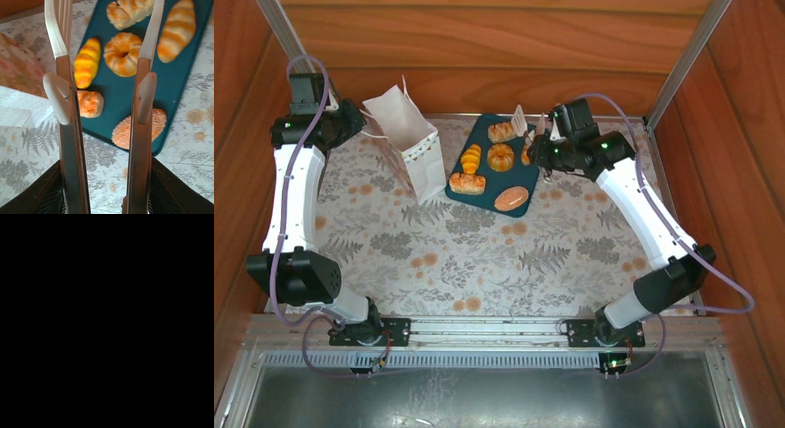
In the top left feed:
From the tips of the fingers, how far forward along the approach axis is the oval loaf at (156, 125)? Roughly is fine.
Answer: 20 centimeters
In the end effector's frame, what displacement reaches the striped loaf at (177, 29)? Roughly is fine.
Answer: 14 centimeters to the right / 6 centimeters up / 29 centimeters forward
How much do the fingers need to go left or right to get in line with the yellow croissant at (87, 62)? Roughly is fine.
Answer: 4 centimeters to the left
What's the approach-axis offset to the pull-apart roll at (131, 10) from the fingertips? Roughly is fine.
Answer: 35 centimeters
